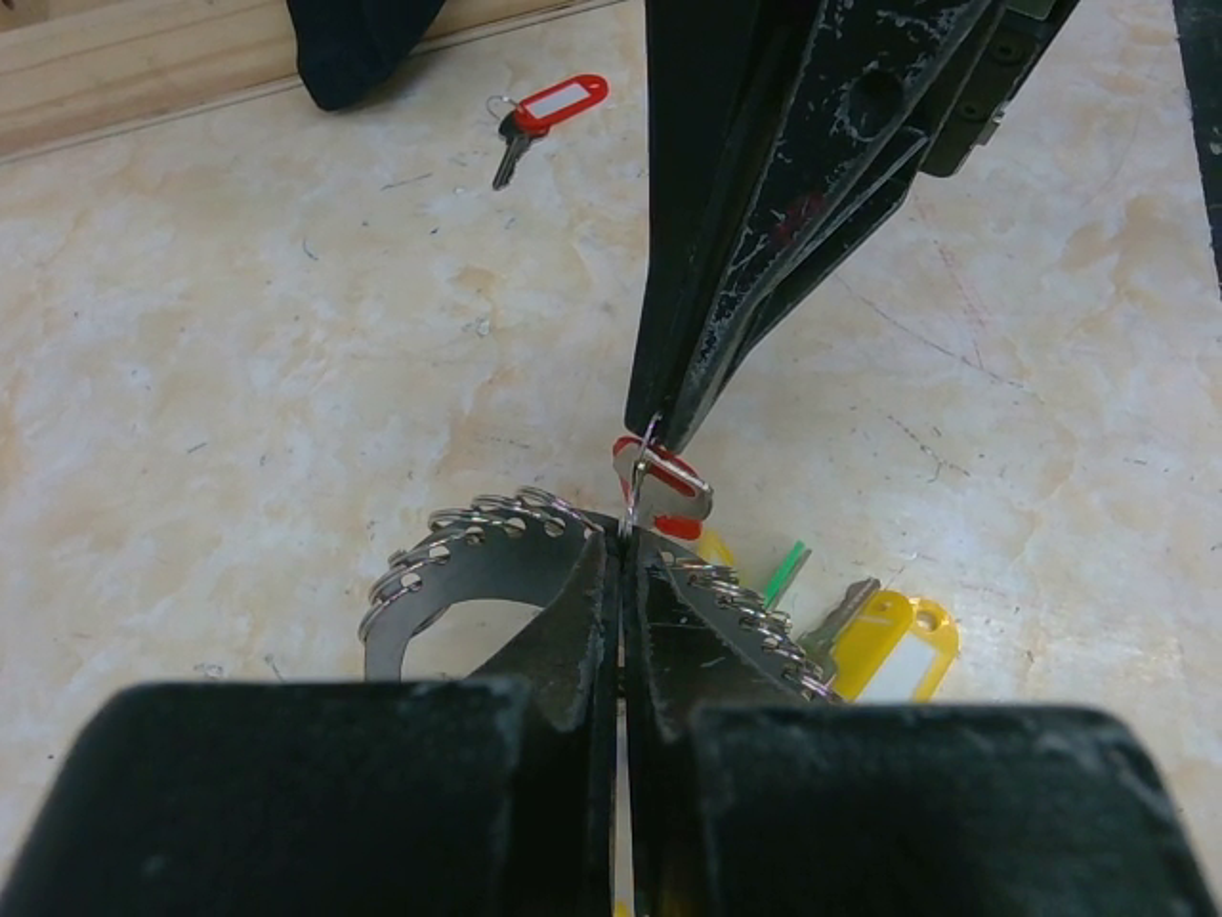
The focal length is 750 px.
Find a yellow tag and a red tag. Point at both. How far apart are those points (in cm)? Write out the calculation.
Yellow tag: at (898, 648), depth ≈ 21.3 cm
Red tag: at (579, 94), depth ≈ 35.9 cm
Difference in the image plane ≈ 25.1 cm
Depth difference = 35.9 − 21.3 = 14.6 cm
Distance = √(difference in the image plane² + depth difference²) = √(25.1² + 14.6²) = 29.0 cm
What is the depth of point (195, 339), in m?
0.314
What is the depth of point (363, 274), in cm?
32.0
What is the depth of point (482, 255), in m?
0.316
